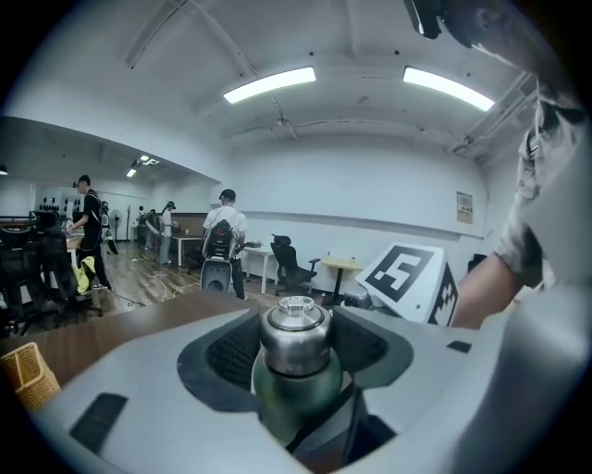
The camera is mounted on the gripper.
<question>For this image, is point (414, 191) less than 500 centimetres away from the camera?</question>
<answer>yes</answer>
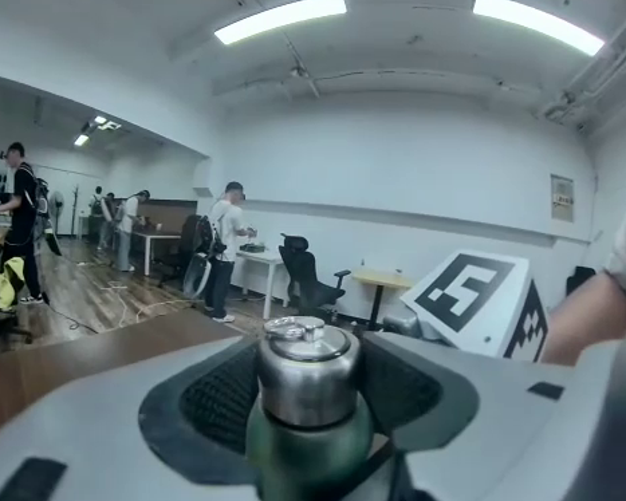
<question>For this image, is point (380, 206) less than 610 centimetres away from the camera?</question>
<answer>yes</answer>
